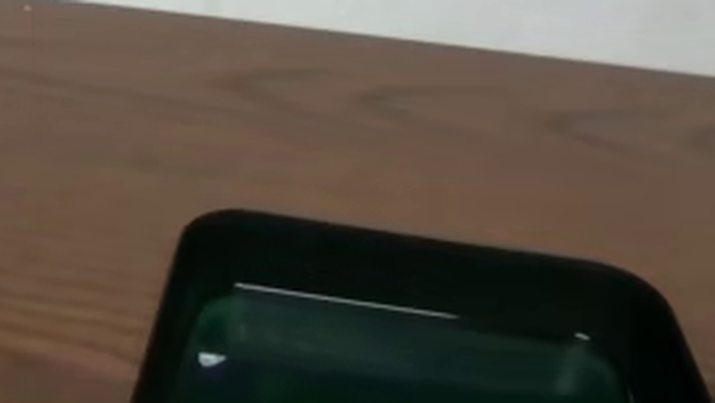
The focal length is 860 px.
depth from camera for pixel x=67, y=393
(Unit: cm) About 30.7 cm from the camera.
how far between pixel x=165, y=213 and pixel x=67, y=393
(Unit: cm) Best guess: 11.9 cm.
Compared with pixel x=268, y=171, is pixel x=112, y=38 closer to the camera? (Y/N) N
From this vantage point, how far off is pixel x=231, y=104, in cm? About 50.3 cm.
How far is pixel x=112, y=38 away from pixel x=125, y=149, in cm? Best guess: 14.0 cm.
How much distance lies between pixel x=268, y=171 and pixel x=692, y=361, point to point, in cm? It comes to 22.2 cm.
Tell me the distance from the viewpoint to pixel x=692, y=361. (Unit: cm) Depth: 32.0 cm.
